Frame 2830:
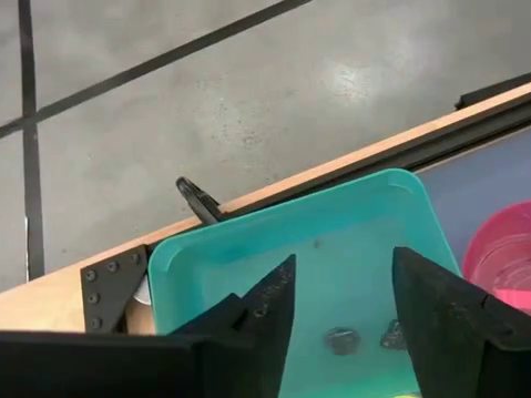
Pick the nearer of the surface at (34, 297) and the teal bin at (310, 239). The teal bin at (310, 239).
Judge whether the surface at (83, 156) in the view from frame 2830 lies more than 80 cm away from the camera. Yes.
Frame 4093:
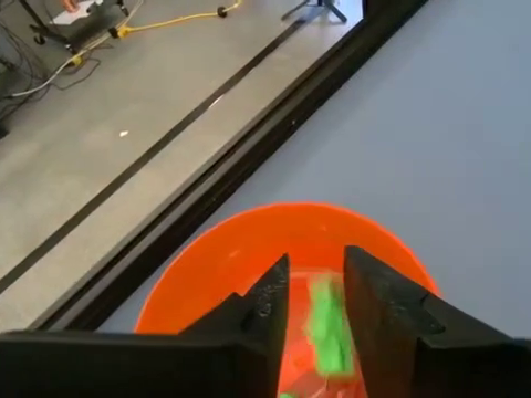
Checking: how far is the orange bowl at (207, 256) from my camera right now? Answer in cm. Approx. 16.4 cm.
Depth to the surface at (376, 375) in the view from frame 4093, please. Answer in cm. Approx. 7.5 cm.
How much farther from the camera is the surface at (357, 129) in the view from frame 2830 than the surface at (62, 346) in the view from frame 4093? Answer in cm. 117.3 cm.
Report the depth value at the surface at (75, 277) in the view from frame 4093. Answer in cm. Approx. 129.8 cm.
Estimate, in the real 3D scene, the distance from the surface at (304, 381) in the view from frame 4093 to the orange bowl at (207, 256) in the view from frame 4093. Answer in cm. Approx. 6.8 cm.
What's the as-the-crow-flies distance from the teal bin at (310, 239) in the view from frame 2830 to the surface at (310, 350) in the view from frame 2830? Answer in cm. Approx. 8.6 cm.
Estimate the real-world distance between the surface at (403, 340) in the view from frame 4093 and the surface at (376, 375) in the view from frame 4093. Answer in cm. Approx. 1.7 cm.
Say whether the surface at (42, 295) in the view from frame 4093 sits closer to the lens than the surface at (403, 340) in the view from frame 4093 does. No.
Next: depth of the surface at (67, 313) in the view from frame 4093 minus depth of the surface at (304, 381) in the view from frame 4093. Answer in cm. Approx. 4.4 cm.
